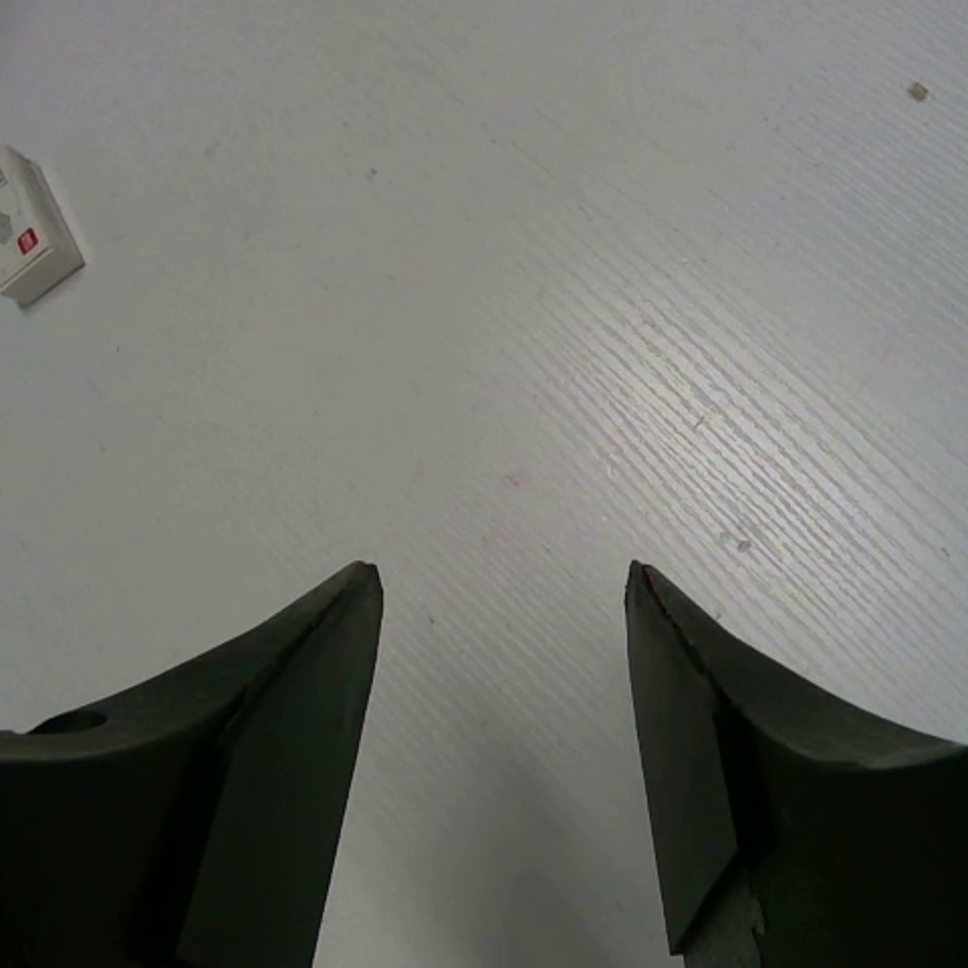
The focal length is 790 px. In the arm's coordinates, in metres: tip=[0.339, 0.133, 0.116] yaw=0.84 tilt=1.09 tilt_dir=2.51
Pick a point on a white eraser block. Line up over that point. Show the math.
White eraser block: pixel (13, 216)
Going straight down, the gripper lands at: (579, 612)
Offset right in the picture: about -0.217 m
Offset up in the picture: about 0.151 m
Picture right, in the arm's axes = (cos(yaw), sin(yaw)) = (cos(0.84), sin(0.84)) = (0.667, 0.745)
Picture up, in the arm's axes = (-sin(yaw), cos(yaw)) = (-0.745, 0.667)
Move = offset right * picture right + offset up * picture up = -0.217 * (0.667, 0.745) + 0.151 * (-0.745, 0.667) = (-0.257, -0.061) m
Target = tip + move = (0.339, 0.133) + (-0.257, -0.061) = (0.082, 0.072) m
Length of the move = sqrt((-0.257)^2 + (-0.061)^2) = 0.264 m
Lined up already (within 0.02 m)? 0.264 >= 0.02, so no
